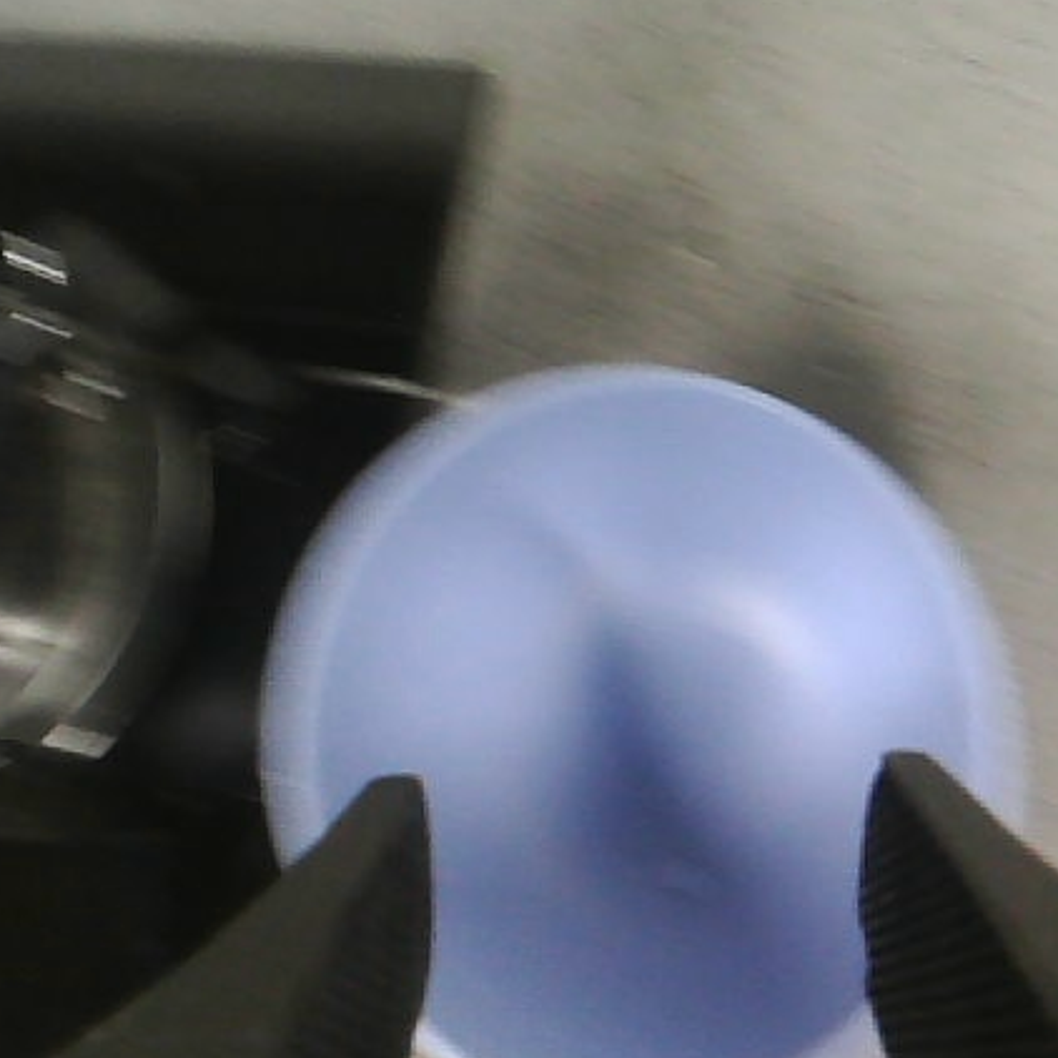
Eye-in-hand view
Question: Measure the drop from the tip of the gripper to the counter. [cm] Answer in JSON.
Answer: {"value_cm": 19.5}

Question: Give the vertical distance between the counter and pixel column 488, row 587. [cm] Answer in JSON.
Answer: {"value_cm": 3.1}

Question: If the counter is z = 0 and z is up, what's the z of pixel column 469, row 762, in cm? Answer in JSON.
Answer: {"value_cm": 1.9}

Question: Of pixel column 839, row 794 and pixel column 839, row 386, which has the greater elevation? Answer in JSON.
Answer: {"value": "pixel column 839, row 794"}

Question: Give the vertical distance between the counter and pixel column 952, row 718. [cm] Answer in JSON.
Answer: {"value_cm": 6.0}

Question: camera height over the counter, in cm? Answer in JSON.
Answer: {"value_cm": 31.5}

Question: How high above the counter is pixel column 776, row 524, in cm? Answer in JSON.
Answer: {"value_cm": 4.5}

